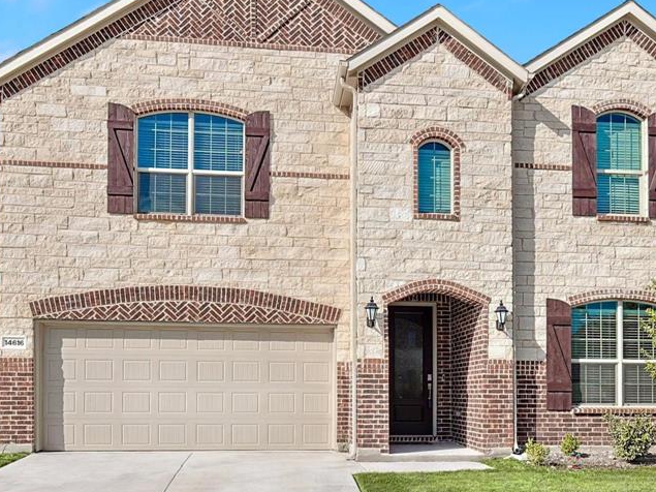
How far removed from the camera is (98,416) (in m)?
15.9

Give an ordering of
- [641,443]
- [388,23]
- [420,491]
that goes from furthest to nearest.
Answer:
[388,23] → [641,443] → [420,491]

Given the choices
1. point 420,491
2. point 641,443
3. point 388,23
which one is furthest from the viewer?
point 388,23

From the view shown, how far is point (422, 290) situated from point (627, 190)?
174 inches

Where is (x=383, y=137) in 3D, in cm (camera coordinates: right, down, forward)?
(92, -177, 1554)

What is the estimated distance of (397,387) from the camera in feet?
55.6

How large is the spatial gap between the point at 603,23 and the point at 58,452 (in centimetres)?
1194

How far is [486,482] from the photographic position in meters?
12.2

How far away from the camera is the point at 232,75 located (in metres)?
16.5

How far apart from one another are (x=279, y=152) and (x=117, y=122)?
9.07 feet

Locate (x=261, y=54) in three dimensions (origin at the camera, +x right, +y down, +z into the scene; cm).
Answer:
(-116, -335, 1668)

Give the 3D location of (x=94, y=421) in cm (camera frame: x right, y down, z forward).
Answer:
(-388, 291, 1585)

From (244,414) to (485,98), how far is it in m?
6.69

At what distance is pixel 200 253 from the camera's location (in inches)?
633

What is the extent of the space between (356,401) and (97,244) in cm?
504

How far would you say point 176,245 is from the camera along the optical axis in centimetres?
1604

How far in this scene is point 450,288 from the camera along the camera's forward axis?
15.4m

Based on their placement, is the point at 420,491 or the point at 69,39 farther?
the point at 69,39

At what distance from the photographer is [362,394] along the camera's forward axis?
15.1 metres

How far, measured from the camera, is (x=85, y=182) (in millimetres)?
15970

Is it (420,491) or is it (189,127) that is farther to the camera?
(189,127)

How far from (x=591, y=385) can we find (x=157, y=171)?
825 cm
